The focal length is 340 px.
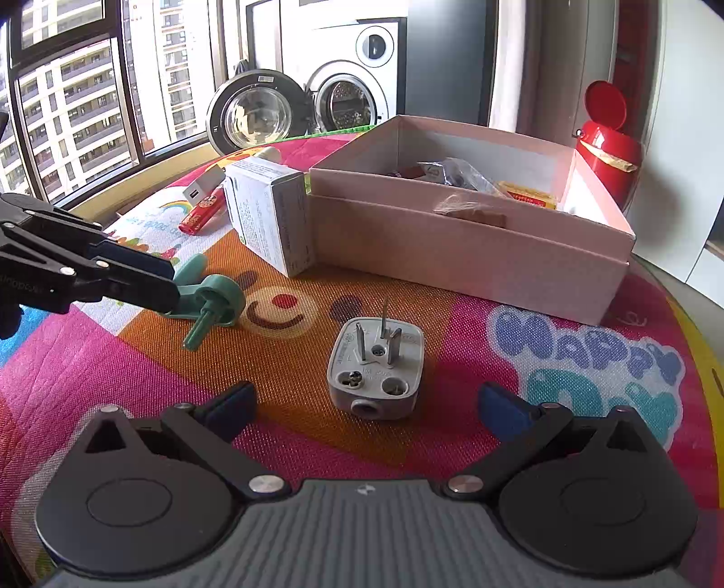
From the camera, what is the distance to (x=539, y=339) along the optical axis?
0.18m

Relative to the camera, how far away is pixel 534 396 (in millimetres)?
152

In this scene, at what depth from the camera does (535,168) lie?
0.30 meters

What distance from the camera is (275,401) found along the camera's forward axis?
0.502ft

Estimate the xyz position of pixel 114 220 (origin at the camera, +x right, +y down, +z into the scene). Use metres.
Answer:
(-1.509, -0.506, 1.549)

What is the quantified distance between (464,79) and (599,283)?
3.680 feet

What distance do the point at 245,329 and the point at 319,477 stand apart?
0.325 ft

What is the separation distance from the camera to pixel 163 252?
0.25 meters

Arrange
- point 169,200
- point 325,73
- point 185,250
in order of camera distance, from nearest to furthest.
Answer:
point 185,250 → point 169,200 → point 325,73

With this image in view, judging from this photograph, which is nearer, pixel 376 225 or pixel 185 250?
pixel 376 225

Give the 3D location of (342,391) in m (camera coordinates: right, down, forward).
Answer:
(-0.010, 0.035, 0.135)

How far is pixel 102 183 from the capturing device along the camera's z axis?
1.44m

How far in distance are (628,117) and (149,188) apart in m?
2.49

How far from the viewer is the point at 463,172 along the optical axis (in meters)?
0.26

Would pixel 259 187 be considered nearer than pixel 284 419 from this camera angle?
No

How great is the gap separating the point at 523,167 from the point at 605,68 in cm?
116.4

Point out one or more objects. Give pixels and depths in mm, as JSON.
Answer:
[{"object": "crank", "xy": [213, 303], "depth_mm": 166}, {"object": "white three-pin plug", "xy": [376, 369], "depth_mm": 142}]

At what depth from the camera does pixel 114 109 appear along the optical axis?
134.7 centimetres
